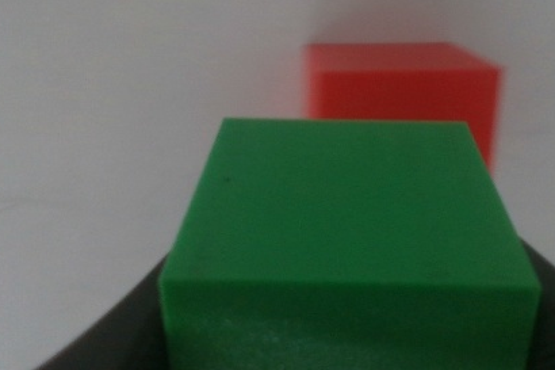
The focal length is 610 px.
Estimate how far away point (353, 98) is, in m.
0.17
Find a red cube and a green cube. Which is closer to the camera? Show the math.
Red cube: pixel (417, 80), depth: about 17.4 cm
Green cube: pixel (348, 267), depth: about 8.8 cm
Compare the depths: 8.8 < 17.4
Answer: green cube
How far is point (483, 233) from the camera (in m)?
0.10
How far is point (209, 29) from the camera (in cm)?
20.1
